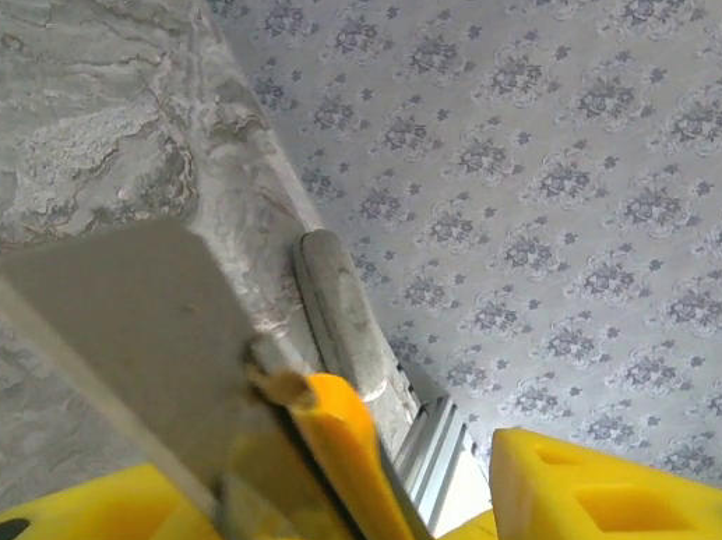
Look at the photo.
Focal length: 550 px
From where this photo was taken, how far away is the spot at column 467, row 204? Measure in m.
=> About 0.596 metres.
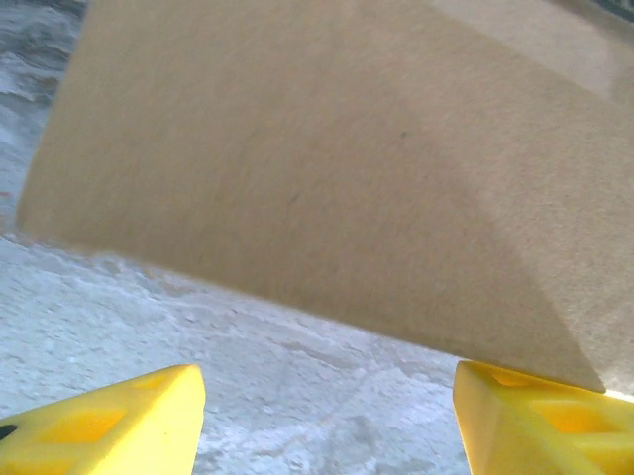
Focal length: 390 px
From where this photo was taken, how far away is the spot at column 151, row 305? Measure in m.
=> About 0.206 metres.
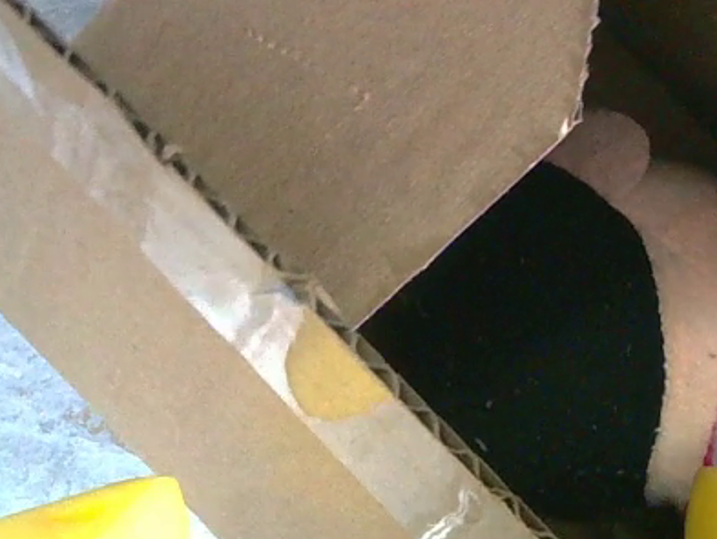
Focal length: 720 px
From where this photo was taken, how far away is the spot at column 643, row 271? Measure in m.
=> About 0.166 metres.
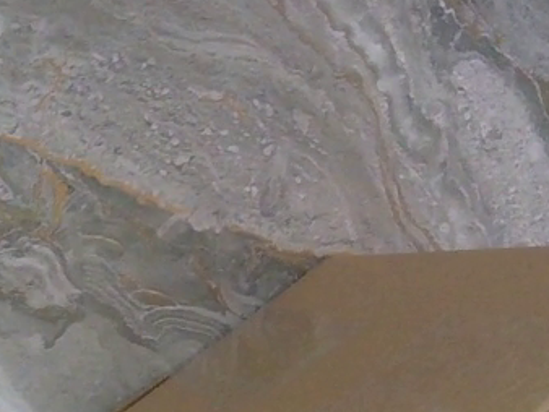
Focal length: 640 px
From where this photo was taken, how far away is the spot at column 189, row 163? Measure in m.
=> About 0.258 metres.
